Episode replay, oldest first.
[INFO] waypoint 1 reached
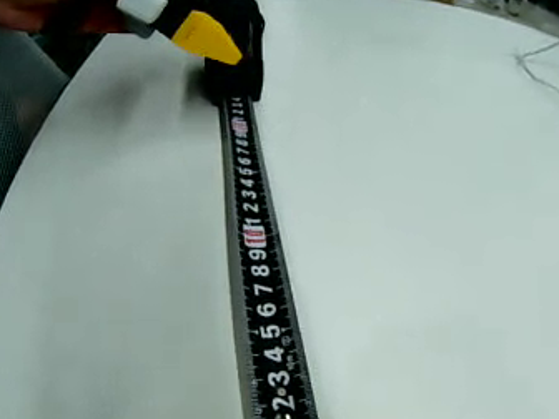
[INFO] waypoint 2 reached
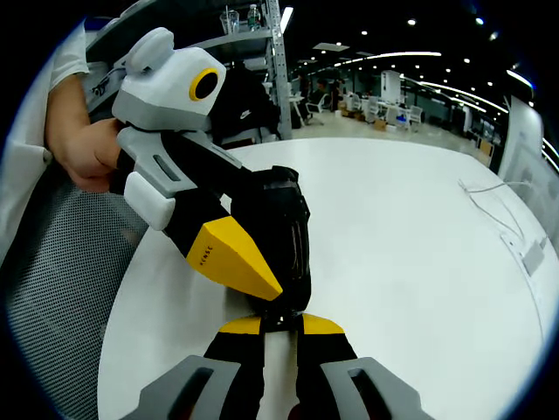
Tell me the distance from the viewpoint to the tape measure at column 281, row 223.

Approx. 107 millimetres

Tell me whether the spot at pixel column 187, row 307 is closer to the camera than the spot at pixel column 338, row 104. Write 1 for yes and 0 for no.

1

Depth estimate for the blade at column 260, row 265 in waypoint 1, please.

Approx. 159 millimetres

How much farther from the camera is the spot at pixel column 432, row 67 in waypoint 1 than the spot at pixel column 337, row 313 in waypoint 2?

202 millimetres

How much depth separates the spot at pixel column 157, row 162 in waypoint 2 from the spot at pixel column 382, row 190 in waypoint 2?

Approx. 164 millimetres

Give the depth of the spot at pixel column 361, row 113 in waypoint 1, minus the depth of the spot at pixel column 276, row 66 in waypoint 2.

-365 millimetres

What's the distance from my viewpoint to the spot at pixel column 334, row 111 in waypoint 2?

Approx. 4280 millimetres

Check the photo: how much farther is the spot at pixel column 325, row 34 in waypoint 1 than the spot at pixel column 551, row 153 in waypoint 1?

Approx. 126 millimetres

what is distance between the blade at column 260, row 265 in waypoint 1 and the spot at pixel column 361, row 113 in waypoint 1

Approx. 157 millimetres

